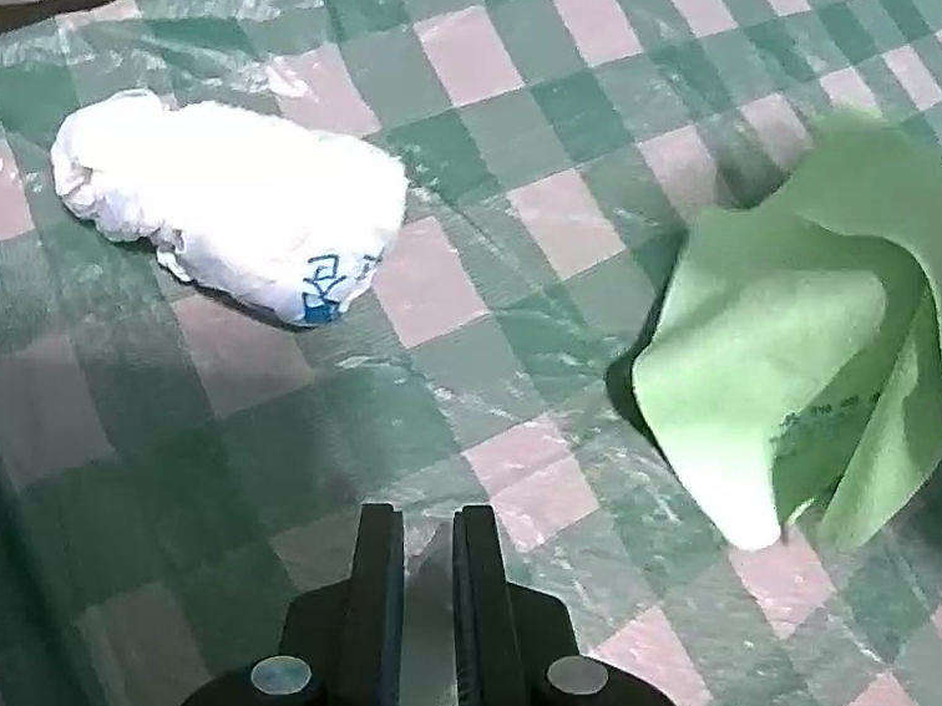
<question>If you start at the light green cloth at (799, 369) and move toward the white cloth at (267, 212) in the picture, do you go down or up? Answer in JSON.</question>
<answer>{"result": "up"}</answer>
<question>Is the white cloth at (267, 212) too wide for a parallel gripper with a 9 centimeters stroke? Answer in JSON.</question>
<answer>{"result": false}</answer>
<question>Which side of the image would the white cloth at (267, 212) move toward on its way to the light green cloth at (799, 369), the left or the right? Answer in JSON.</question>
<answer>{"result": "right"}</answer>
